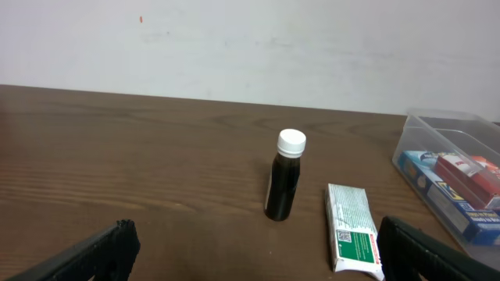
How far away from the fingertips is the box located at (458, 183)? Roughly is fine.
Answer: Approximately 336 millimeters.
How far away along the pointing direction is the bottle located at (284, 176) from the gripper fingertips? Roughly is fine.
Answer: Approximately 166 millimeters.
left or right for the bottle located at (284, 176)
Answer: Right.
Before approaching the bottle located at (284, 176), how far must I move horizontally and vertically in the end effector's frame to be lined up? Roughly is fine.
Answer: Right 37 millimeters; down 87 millimeters.
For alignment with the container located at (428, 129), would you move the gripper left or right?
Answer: Right.
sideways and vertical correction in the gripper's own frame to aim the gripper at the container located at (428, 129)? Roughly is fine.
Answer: Right 250 millimeters; down 70 millimeters.
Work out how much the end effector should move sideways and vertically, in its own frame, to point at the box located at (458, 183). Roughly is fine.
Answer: Right 256 millimeters; down 112 millimeters.
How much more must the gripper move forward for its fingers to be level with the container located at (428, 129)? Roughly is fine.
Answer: Approximately 258 millimeters.
